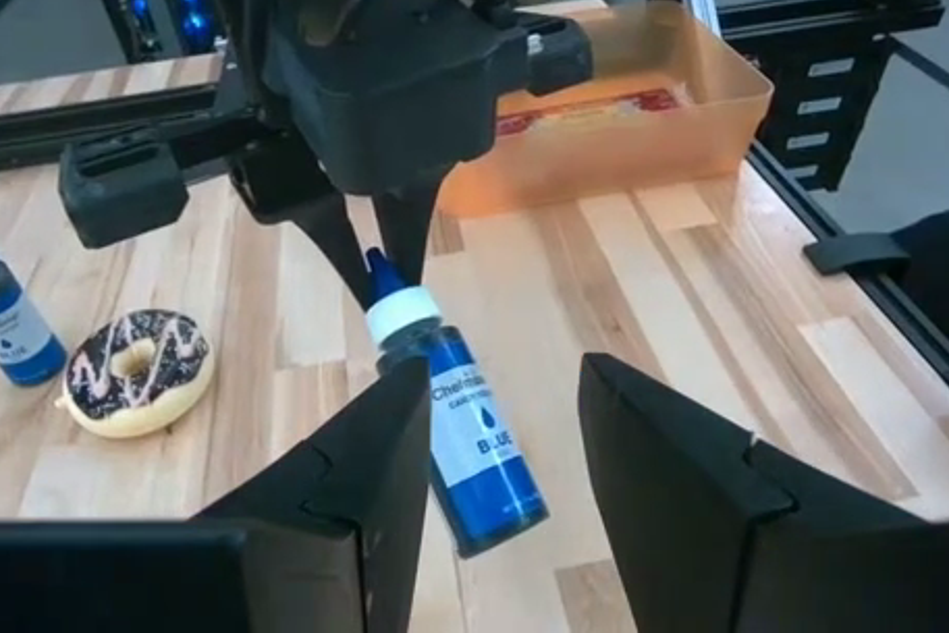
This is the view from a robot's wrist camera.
1. Should a planner that only sees the left half of the picture be able to grasp the dark donut?
1: no 2: yes
2
2. Suppose the dark donut moved straight down the image without any sideways drift. Would it end up in the left half of the frame?
1: yes 2: no
1
